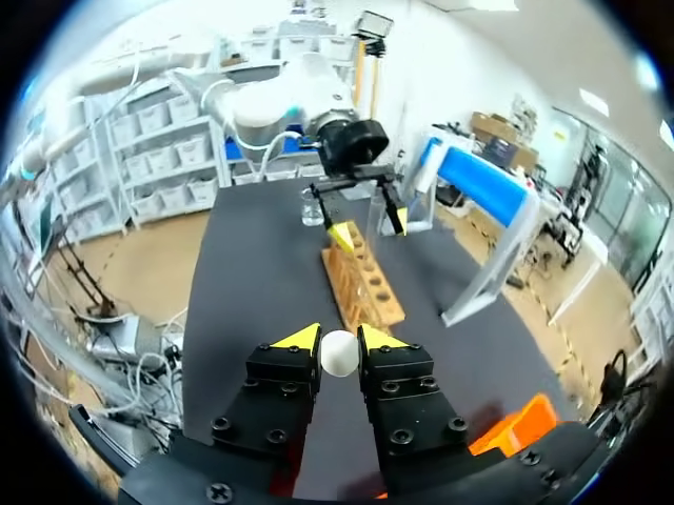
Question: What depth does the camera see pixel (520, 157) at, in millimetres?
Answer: 2162

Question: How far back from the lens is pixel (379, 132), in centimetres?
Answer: 24.8

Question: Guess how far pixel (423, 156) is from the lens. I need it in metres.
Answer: 0.442

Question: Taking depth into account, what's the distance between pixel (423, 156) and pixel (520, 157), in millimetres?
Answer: 3068

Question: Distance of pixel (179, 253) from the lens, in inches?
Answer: 58.6

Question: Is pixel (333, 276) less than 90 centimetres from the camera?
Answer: Yes

